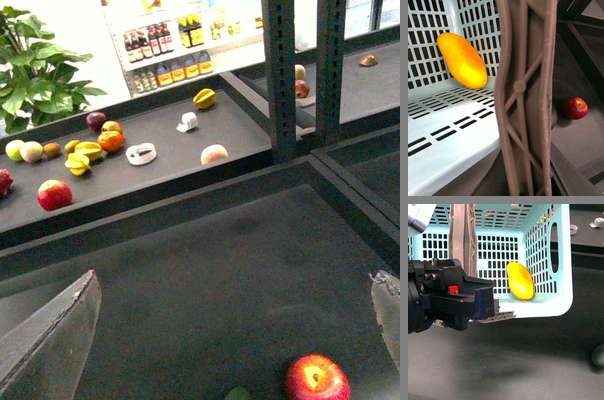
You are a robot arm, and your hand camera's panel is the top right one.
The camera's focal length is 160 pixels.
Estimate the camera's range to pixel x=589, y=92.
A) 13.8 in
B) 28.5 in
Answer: B
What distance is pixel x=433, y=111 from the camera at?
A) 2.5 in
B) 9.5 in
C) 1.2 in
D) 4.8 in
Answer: B
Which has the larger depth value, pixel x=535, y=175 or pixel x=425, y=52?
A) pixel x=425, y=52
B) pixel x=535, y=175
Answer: A
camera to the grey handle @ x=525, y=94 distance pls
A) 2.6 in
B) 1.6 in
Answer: A
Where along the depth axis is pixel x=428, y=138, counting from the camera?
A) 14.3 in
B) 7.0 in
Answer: B
